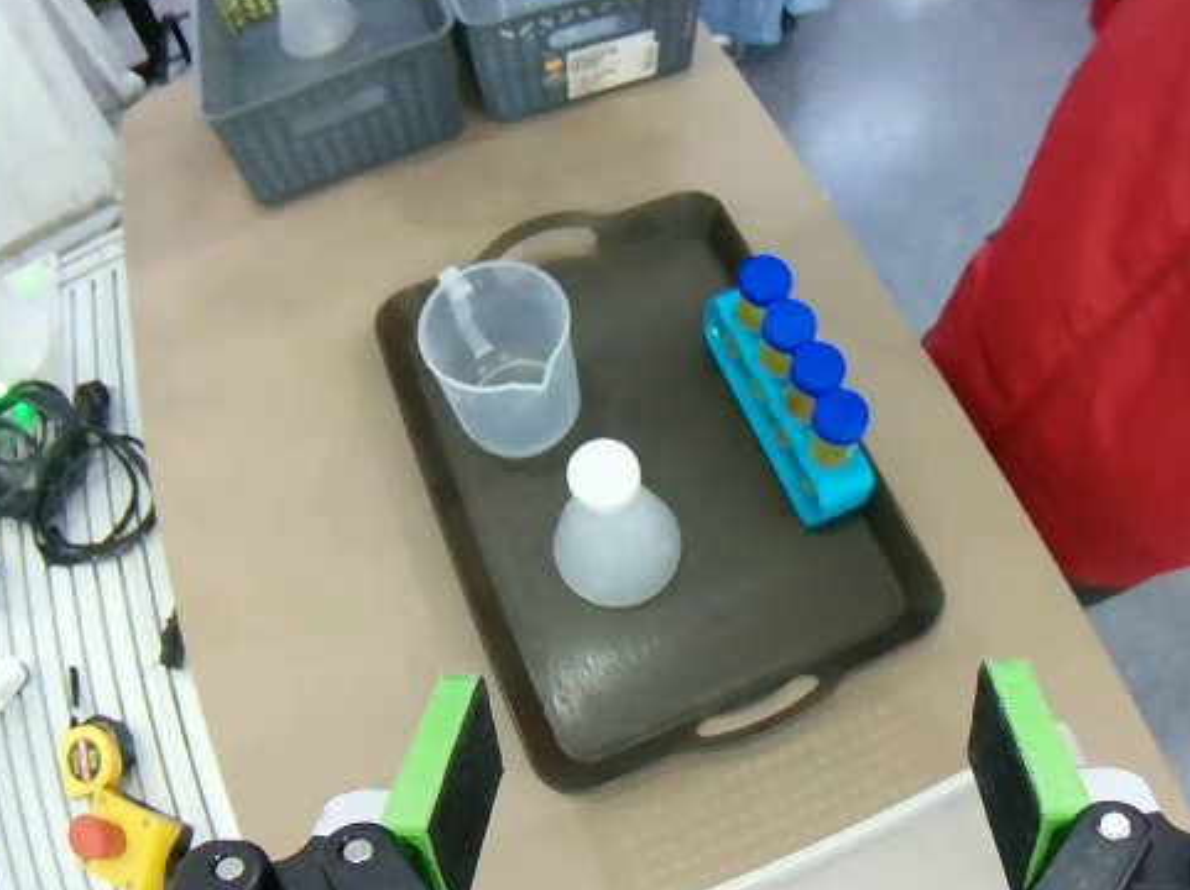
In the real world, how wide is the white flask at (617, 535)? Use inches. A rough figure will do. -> ~3 in.
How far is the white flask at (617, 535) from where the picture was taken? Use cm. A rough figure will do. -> ~51 cm.
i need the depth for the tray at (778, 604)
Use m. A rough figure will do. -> ~0.59 m.
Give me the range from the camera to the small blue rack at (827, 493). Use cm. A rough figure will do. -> ~57 cm.
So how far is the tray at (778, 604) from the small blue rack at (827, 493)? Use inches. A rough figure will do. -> ~3 in.
